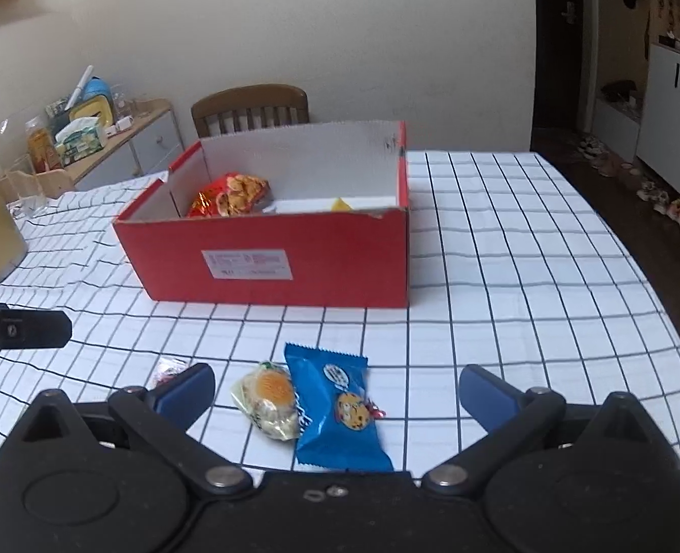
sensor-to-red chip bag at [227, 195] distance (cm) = 44.1
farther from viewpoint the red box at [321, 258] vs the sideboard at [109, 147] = sideboard
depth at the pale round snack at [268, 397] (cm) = 25.0
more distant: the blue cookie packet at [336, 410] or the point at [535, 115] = point at [535, 115]
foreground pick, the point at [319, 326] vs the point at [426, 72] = point at [319, 326]
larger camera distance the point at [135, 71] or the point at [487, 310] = point at [135, 71]
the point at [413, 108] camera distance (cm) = 118.2
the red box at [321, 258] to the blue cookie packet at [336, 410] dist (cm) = 13.3
